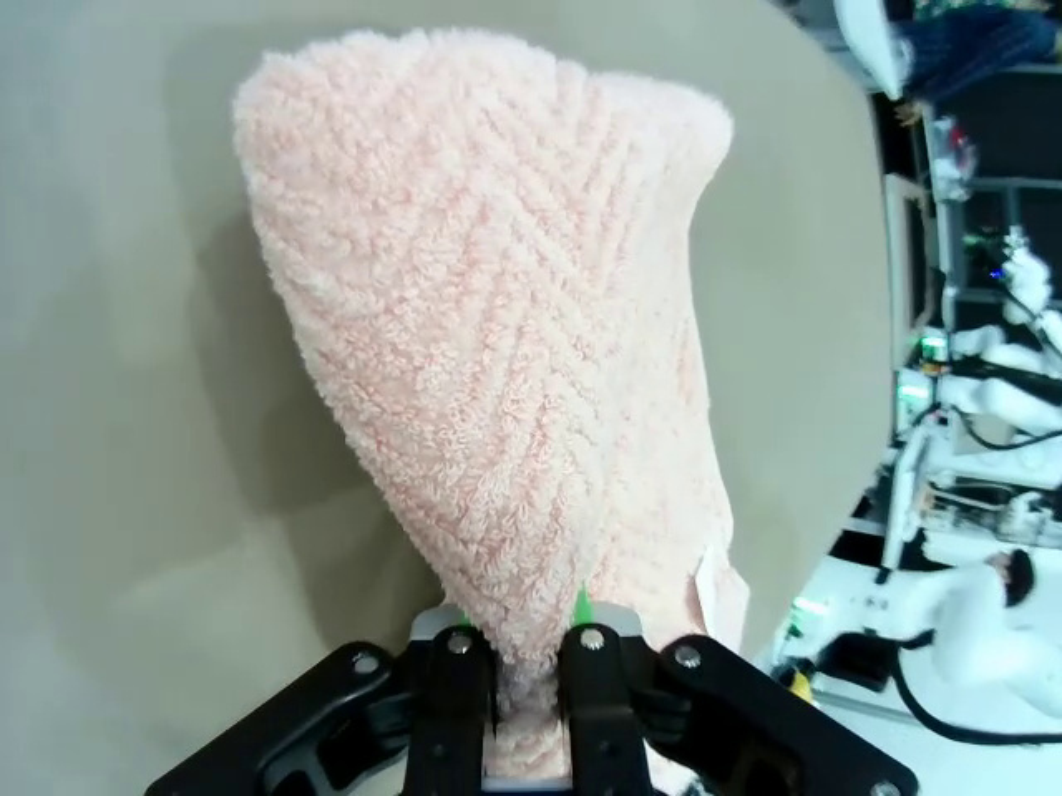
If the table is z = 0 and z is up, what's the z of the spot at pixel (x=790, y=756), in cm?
14.7 centimeters
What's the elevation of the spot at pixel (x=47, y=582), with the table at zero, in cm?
0.0 centimeters
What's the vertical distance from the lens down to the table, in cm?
16.5 centimeters
